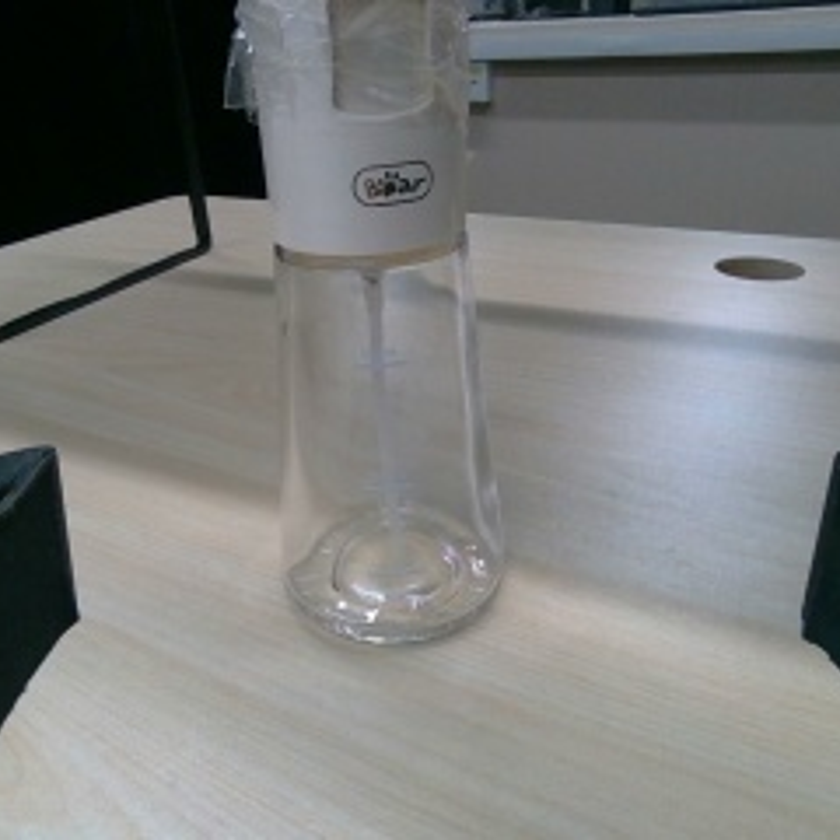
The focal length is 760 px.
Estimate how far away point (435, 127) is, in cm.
15.4
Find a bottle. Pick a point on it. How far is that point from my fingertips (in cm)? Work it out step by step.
Where the fingertips would meet: at (422, 464), depth ≈ 11.2 cm
Bottle: at (386, 435), depth ≈ 18.2 cm
Ahead = object depth − fingertip depth = 18.2 − 11.2 = 7.0 cm
Right of the fingertips ≈ -0.3 cm
Down from the fingertips ≈ -0.3 cm
Total distance = √(ahead² + right² + down²) = √(7.0² + (-0.3)² + (-0.3)²) = 7.0 cm
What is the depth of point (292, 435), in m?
0.19
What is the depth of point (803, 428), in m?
0.29
